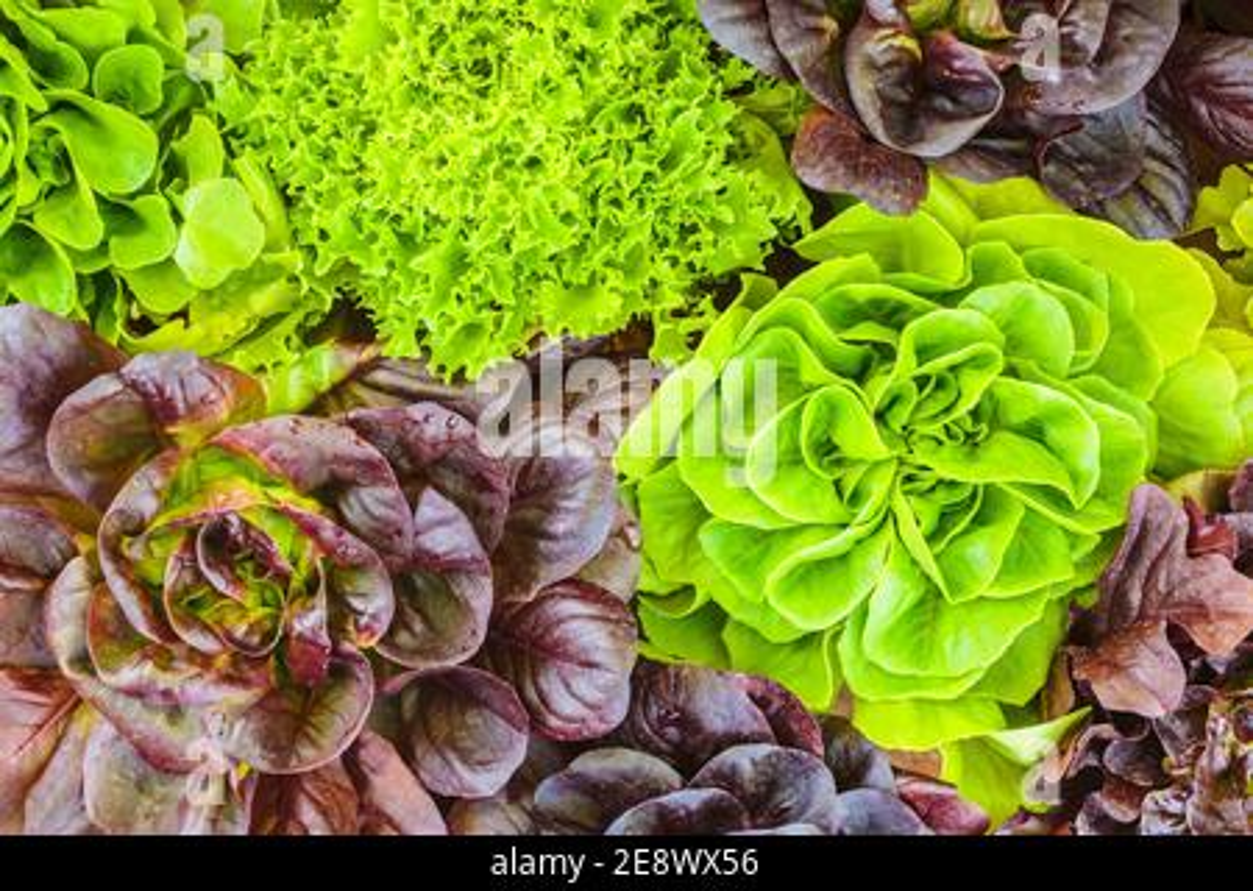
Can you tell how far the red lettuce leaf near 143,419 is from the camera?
93.5 cm
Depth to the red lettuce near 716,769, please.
96.9 cm
